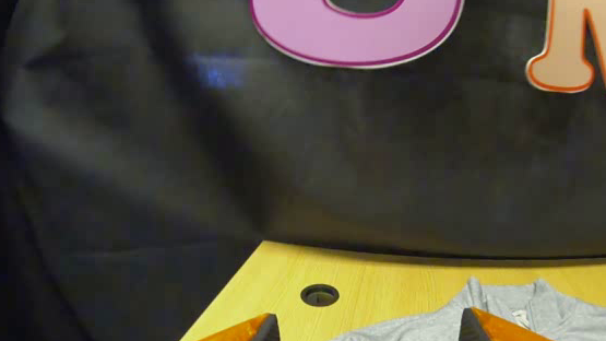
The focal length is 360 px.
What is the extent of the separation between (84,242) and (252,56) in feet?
1.322

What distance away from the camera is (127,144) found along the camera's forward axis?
448 mm

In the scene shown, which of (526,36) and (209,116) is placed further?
(209,116)

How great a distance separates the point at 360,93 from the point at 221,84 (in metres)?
0.175

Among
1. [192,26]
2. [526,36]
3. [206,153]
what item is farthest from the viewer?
[206,153]

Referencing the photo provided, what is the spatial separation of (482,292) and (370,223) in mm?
191

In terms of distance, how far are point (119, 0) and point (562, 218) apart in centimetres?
71.7

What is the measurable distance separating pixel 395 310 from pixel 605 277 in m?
0.356

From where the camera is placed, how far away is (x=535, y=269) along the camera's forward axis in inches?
17.24

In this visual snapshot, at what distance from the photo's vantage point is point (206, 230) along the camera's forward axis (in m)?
0.514

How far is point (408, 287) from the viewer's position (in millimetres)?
444

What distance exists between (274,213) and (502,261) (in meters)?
0.366

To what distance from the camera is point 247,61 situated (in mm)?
407

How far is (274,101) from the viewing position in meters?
0.422

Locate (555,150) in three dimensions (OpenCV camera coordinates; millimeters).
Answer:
(327, -30, 370)

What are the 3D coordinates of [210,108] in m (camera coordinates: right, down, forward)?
(-0.123, -0.089, 0.437)

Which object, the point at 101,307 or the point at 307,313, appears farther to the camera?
the point at 101,307

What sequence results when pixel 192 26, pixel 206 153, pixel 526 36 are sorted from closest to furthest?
pixel 526 36, pixel 192 26, pixel 206 153

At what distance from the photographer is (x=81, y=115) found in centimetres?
41.6

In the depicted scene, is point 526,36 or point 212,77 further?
point 212,77

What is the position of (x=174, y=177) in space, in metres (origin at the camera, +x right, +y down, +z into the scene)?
(-0.186, 0.012, 0.478)

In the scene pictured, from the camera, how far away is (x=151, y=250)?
0.500 meters

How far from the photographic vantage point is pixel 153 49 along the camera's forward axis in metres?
0.409
